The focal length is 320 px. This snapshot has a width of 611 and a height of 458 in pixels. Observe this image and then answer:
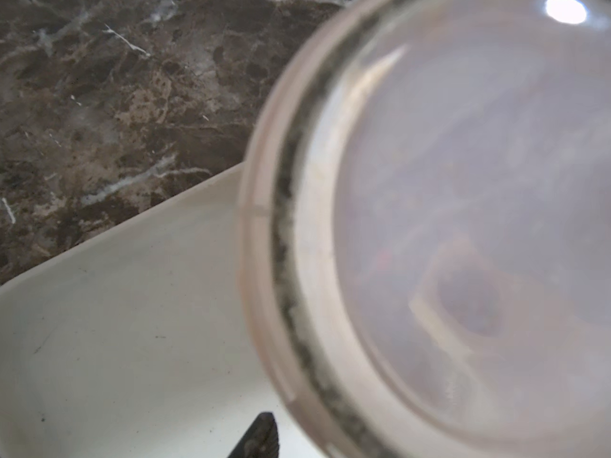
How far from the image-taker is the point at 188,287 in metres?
0.16

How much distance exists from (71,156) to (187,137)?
55mm

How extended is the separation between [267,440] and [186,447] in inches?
3.74

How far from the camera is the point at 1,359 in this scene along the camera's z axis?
0.16m

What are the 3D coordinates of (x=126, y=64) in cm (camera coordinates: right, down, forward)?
(-8.6, -7.5, 18.0)

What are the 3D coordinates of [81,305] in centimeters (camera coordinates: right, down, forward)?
(-10.0, 3.4, 16.4)

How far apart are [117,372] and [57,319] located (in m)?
0.04

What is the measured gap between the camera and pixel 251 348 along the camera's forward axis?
0.15 meters

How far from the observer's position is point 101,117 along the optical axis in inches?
6.99

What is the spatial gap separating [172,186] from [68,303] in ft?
0.22

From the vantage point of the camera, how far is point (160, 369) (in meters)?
0.16

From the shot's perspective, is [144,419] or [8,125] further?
[8,125]

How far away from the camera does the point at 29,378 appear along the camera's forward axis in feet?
0.53

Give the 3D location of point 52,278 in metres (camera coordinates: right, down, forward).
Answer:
(-0.109, 0.021, 0.161)

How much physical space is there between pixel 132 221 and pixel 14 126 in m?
0.08

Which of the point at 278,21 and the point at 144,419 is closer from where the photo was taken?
the point at 144,419

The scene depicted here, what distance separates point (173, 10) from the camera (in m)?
0.18

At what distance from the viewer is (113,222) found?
0.567ft

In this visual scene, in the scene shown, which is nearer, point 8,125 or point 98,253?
point 98,253

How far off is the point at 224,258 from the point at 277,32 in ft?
0.37

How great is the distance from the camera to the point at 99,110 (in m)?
0.18
